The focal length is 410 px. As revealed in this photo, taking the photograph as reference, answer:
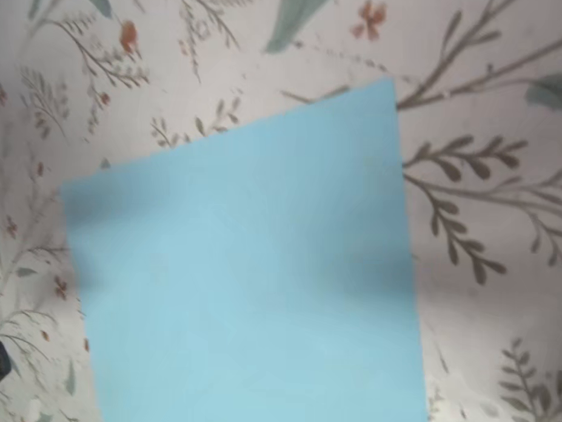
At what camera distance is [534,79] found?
98 millimetres

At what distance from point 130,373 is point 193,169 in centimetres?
11.2

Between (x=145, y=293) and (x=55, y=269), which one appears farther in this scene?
(x=55, y=269)

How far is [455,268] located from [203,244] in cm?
10.3

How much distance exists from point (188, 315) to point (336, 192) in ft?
0.303

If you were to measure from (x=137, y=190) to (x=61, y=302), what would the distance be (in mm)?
103

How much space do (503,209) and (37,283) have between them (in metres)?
0.272

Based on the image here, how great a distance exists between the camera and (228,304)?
0.550ft

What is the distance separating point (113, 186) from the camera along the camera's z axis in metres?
0.210

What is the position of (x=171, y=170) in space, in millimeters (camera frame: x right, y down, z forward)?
(-45, -15, 182)

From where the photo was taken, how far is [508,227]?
10.2 cm

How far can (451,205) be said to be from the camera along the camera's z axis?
0.111m

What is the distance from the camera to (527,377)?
0.100 meters

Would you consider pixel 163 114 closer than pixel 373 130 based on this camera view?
No

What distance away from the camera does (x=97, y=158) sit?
0.708ft

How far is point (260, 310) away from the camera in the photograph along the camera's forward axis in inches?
6.19

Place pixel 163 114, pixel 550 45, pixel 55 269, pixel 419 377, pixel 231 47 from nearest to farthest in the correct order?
pixel 550 45 < pixel 419 377 < pixel 231 47 < pixel 163 114 < pixel 55 269

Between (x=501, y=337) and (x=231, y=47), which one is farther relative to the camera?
(x=231, y=47)

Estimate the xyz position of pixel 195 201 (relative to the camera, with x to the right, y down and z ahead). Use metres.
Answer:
(-0.034, -0.003, 0.175)

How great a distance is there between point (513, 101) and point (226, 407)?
0.153 meters

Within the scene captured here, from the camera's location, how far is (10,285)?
29.3 cm

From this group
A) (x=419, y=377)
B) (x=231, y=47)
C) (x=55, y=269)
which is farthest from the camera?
(x=55, y=269)

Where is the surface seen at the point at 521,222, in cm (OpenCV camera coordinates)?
(6.3, 0.3, 10.0)
